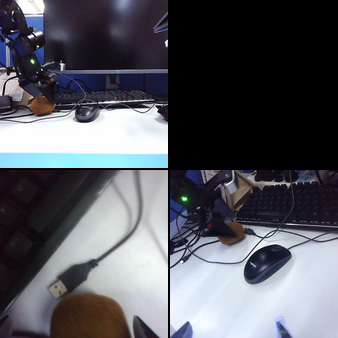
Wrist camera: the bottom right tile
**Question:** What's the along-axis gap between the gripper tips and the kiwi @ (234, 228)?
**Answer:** 0.348 meters

